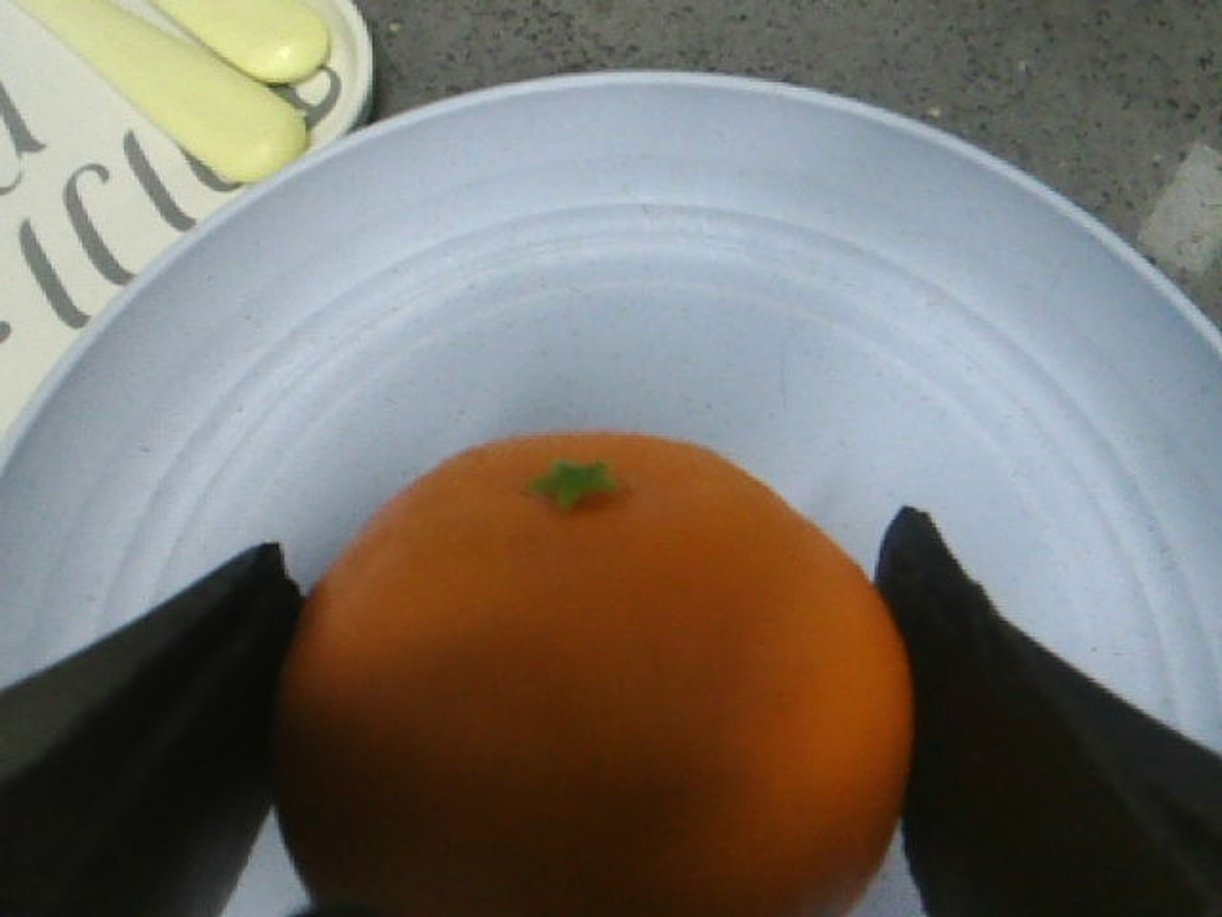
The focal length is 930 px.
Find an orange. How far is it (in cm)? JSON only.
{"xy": [625, 702], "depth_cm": 7.9}
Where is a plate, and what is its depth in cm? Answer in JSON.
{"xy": [787, 277], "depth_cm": 18.6}
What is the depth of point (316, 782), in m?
0.085
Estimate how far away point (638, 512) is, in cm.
9.1
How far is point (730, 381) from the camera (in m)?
0.186
